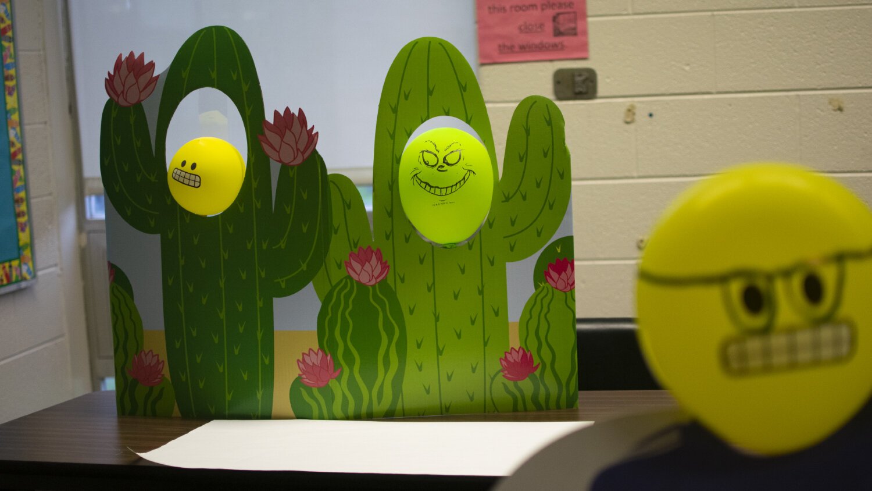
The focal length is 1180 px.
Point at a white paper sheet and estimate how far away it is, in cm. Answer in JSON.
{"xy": [362, 447], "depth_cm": 202.4}
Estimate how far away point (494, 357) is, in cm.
220.3
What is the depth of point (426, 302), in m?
2.202
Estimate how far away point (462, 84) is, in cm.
219.1
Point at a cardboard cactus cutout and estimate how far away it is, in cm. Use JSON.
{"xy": [324, 253], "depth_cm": 221.3}
